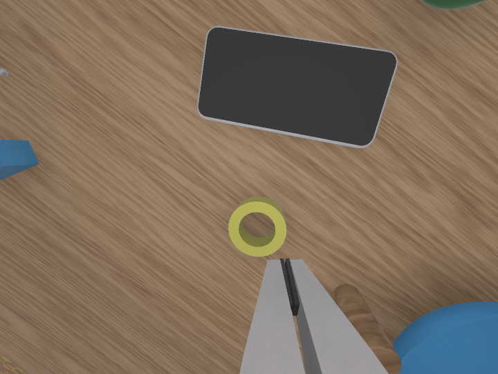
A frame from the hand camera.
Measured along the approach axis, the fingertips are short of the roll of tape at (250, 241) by 0.05 m.
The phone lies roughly 0.13 m from the fingertips.
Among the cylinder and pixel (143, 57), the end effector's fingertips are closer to the cylinder.
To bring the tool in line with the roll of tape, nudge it left.
